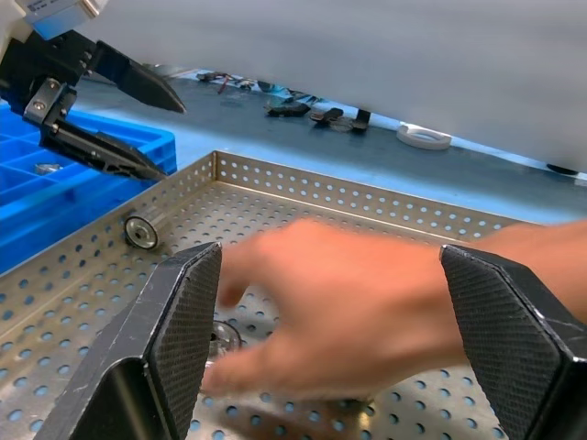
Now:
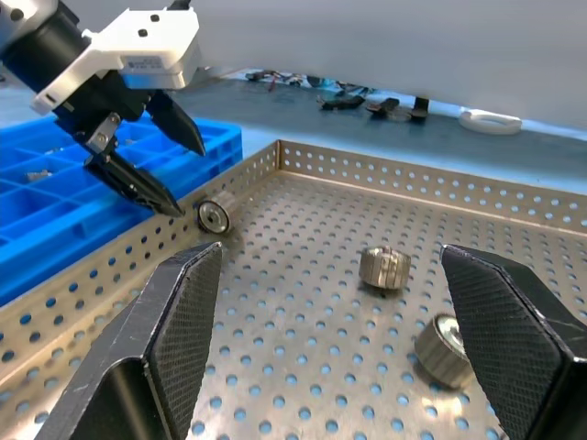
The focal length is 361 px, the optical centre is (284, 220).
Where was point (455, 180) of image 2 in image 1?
[382, 196]
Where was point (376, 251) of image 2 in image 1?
hidden
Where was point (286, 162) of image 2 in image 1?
[223, 173]
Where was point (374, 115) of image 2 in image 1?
[318, 124]
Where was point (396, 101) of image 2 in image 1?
[340, 111]
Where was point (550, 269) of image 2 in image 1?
hidden
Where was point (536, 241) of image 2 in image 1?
hidden
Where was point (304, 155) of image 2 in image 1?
[240, 167]
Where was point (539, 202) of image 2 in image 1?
[455, 219]
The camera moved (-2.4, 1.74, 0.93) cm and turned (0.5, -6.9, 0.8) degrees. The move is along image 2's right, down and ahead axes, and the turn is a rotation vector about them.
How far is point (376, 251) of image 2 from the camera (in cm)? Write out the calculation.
In image 1: hidden, so can't triangulate
Depth ≈ 26.0 cm
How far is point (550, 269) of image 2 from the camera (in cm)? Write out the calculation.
In image 1: hidden, so can't triangulate
Depth ≈ 29.4 cm
